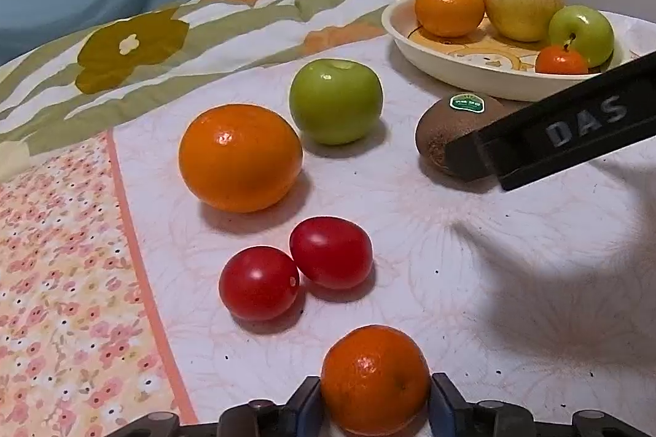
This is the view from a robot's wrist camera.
> Is the small mandarin at <376, 379> more than 10 mm wide, edge to edge?
Yes
> distance from camera to the small mandarin at <376, 379>? I need it in millimetres.
133 mm
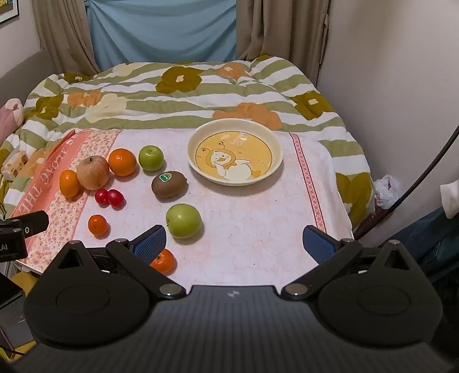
> Is the kiwi at <169, 184> more than 90 mm wide, edge to edge?
No
> distance from camera to the russet apple at <93, 172>? I need it in millimetres.
349 mm
